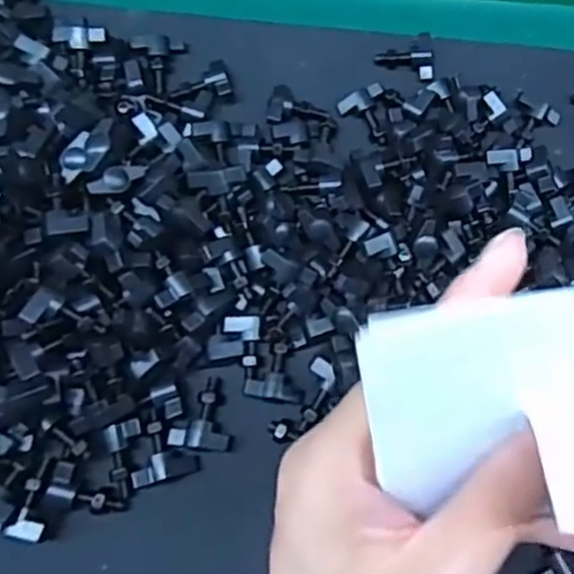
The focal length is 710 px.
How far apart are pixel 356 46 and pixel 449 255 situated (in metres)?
0.139

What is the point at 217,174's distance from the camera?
1.127ft

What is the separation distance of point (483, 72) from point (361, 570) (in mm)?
276

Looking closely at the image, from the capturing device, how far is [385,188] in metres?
0.344

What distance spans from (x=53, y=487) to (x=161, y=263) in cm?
10.0

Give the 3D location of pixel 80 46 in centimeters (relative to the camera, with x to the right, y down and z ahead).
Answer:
(-10.1, -12.4, 37.3)

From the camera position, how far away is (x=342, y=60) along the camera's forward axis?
0.386 m

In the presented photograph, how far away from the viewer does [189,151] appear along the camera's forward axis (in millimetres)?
350

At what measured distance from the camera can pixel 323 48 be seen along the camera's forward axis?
390 mm

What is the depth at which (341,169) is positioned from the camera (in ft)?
1.170

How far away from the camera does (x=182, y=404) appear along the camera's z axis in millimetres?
346

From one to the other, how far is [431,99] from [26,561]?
27.7cm

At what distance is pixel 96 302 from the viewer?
0.336 metres

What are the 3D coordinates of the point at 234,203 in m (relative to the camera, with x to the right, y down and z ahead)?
(-0.023, -0.042, 0.349)

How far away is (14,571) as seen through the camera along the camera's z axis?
34.9 cm

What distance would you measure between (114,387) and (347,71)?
195 millimetres

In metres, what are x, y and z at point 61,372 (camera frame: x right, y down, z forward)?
(-0.092, 0.032, 0.342)

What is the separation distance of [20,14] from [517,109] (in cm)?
26.3
